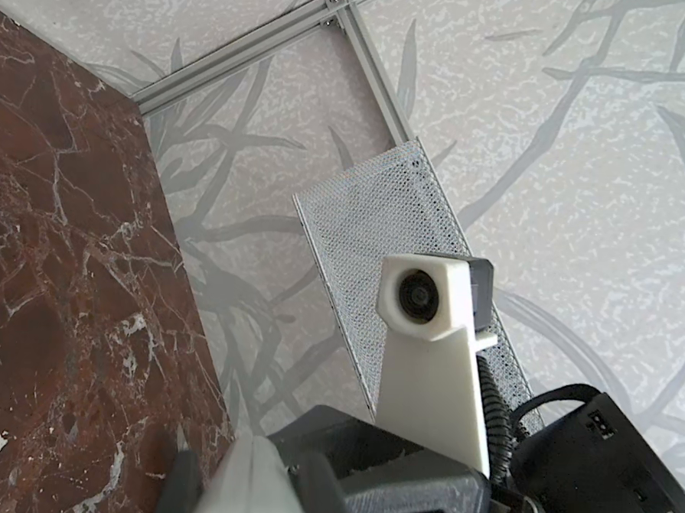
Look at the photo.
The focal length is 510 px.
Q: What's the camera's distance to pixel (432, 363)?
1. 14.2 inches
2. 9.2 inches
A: 2.
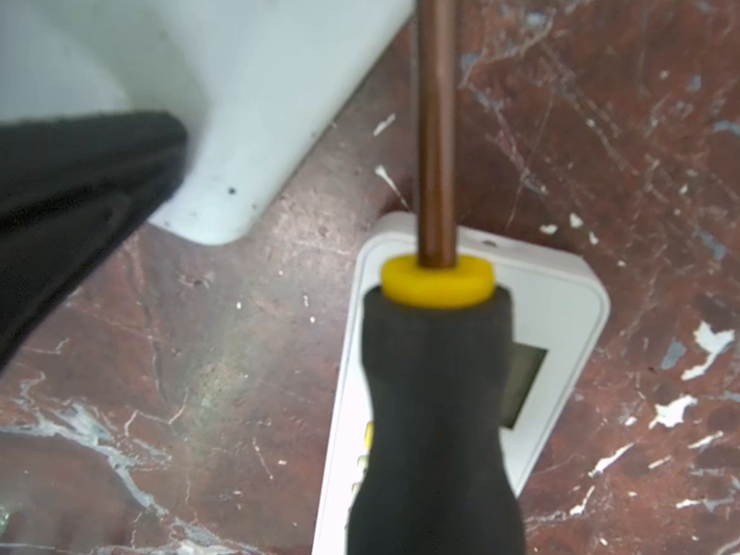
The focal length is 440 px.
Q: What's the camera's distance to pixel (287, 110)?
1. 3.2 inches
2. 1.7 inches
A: 1.
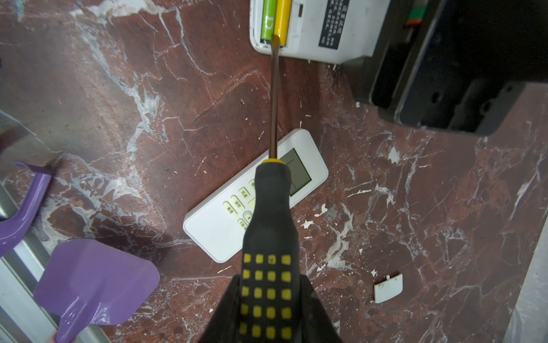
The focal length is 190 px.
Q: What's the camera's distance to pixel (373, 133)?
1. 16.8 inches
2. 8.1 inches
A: 2.
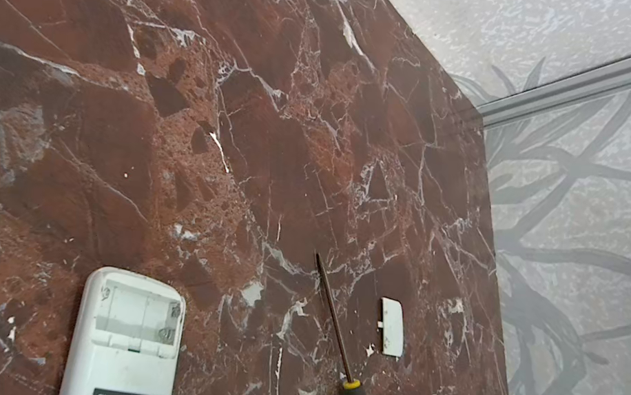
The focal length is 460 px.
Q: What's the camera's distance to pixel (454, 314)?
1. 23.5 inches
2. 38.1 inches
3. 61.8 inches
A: 1.
